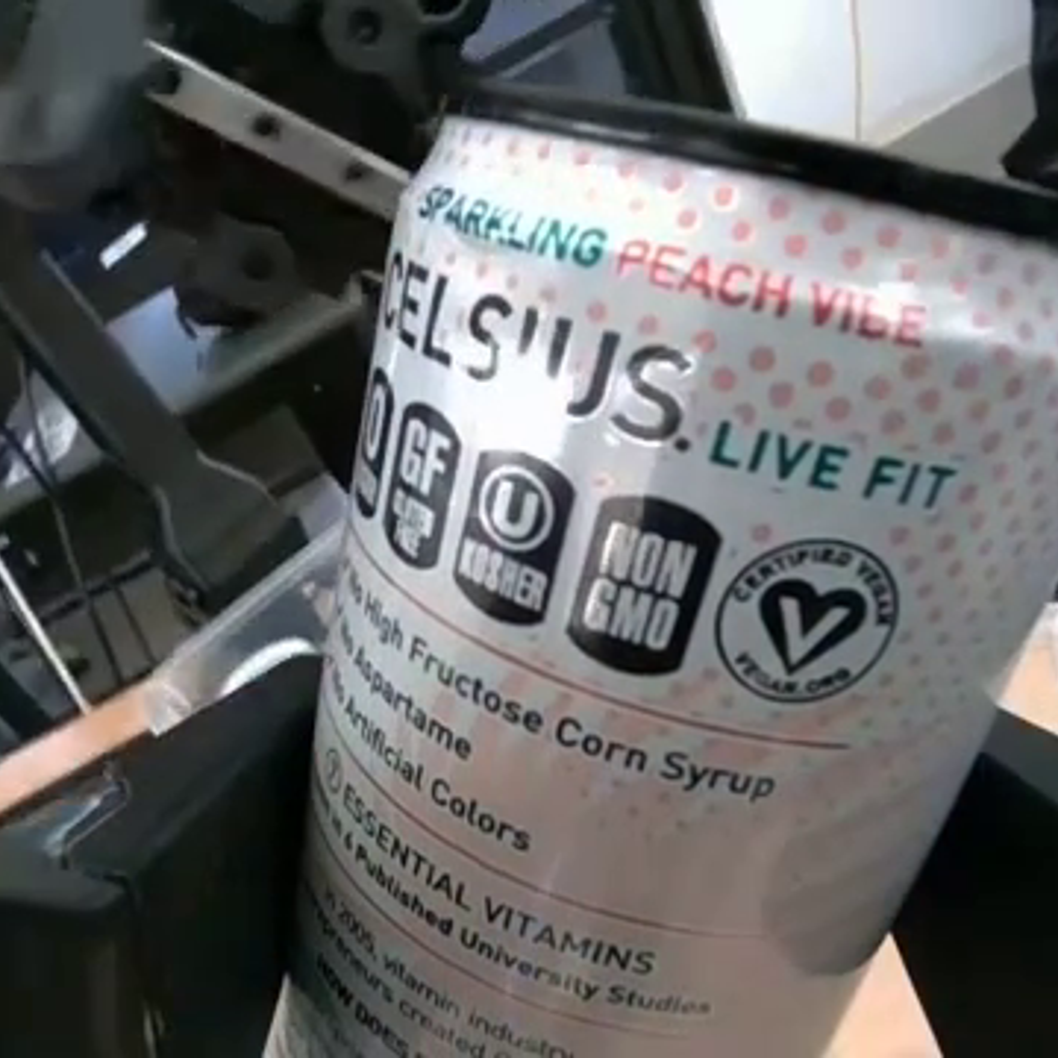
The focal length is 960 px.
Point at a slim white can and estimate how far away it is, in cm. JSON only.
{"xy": [759, 357], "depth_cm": 5.5}
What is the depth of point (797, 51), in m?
2.929
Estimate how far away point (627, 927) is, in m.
0.068
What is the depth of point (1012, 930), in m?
0.071
